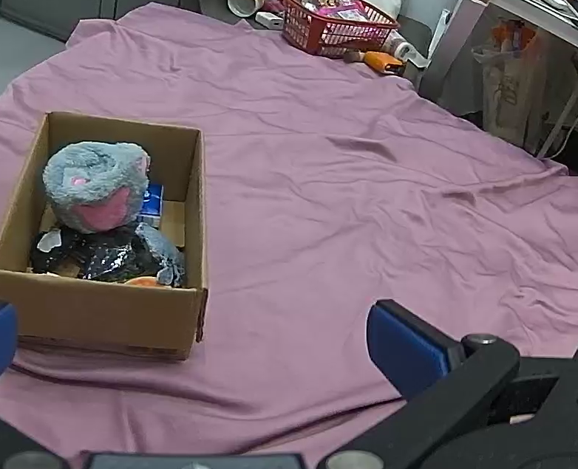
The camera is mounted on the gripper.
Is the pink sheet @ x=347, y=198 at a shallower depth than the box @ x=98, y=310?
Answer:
No
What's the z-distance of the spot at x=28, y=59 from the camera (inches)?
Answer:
I'd estimate 58.1in.
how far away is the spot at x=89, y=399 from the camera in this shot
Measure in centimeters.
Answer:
39.8cm or so.
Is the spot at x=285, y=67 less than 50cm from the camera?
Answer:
No
